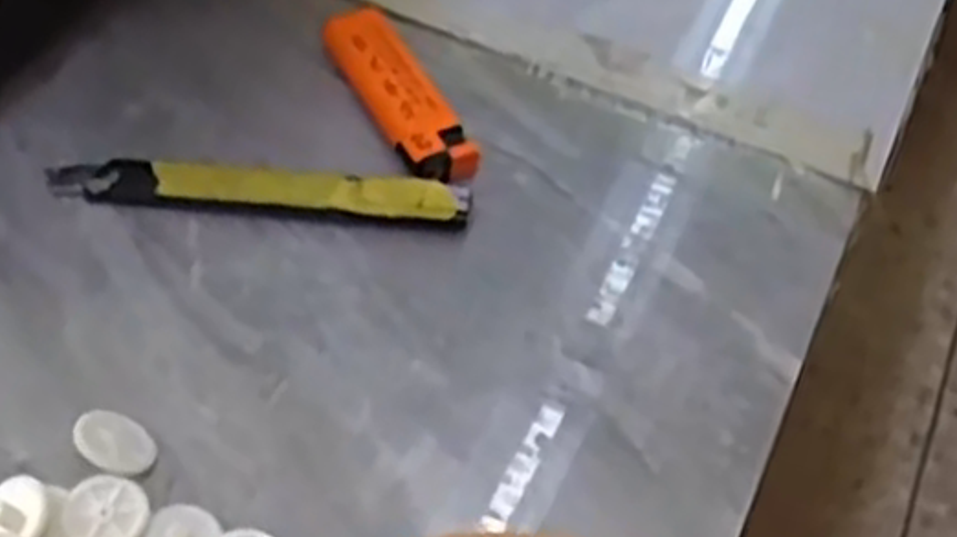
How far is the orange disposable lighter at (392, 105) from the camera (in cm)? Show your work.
Opposite edges: (341, 14), (461, 181)
Actual size ≈ 7.1 cm
Apparent size = sqrt((461 - 341)^2 + (181 - 14)^2) = 206 px
Focal length ≈ 1250 px
Depth = focal length * actual size / apparent size = 1250 * 7.1 / 206 = 43.1 cm
